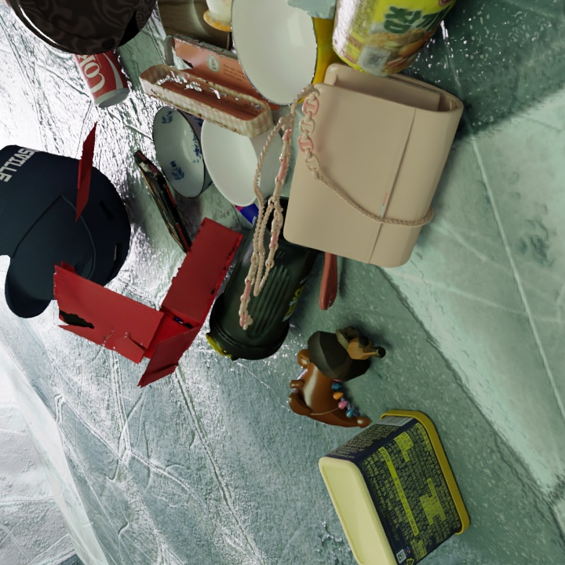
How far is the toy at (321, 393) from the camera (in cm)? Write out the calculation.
Edges: (297, 353), (364, 427)
Actual span ~ 11.3 cm
Span in the image = sqrt((364 - 297)**2 + (427 - 353)**2) = 100 px
Focal length ~ 720 px
Distance from the camera = focal length * actual span / span in the image = 720 * 11.3 / 100 = 81.4 cm
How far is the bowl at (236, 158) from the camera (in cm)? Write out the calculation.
Edges: (204, 121), (268, 194)
Actual span ~ 10.3 cm
Span in the image = sqrt((268 - 204)**2 + (194 - 121)**2) = 97 px
Distance from the camera = focal length * actual span / span in the image = 720 * 10.3 / 97 = 76.5 cm
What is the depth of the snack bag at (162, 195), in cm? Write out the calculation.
Edges: (137, 150), (188, 251)
Actual span ~ 15.1 cm
Span in the image = sqrt((188 - 137)**2 + (251 - 150)**2) = 113 px
Distance from the camera = focal length * actual span / span in the image = 720 * 15.1 / 113 = 96.2 cm
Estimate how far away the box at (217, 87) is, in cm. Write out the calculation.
Edges: (146, 70), (274, 124)
Actual span ~ 14.1 cm
Span in the image = sqrt((274 - 146)**2 + (124 - 70)**2) = 139 px
Distance from the camera = focal length * actual span / span in the image = 720 * 14.1 / 139 = 73.0 cm
